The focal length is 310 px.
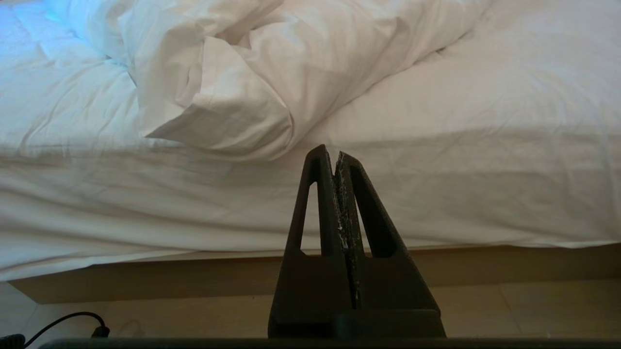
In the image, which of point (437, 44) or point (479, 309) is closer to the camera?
point (437, 44)

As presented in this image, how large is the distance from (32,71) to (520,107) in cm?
76.7

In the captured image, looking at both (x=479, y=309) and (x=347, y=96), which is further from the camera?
(x=479, y=309)

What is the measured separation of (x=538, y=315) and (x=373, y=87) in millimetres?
733

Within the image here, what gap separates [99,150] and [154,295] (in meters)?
0.540

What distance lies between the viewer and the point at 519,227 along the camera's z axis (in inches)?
21.02

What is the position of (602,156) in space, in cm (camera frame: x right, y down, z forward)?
(42.1, -2.8, 45.4)

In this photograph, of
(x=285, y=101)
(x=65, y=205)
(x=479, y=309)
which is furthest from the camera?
(x=479, y=309)

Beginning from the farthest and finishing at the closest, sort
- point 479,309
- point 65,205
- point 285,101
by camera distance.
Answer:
point 479,309 → point 65,205 → point 285,101

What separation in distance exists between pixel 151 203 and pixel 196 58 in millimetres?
265

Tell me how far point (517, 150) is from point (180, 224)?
1.719 ft

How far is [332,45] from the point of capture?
0.375 m

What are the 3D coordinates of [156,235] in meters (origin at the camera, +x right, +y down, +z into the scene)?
(-0.260, 0.100, 0.527)

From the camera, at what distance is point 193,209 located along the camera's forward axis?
49.4cm

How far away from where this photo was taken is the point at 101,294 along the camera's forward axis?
31.70 inches

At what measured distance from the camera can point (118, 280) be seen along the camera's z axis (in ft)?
2.581

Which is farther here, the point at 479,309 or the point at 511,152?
the point at 479,309

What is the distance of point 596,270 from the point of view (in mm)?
796

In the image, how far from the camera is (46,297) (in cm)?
80.0

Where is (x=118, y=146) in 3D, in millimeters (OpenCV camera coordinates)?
(-267, -41, 433)

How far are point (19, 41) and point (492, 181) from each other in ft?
2.984

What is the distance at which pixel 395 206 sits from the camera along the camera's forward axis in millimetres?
480

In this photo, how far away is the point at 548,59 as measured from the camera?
0.518 meters
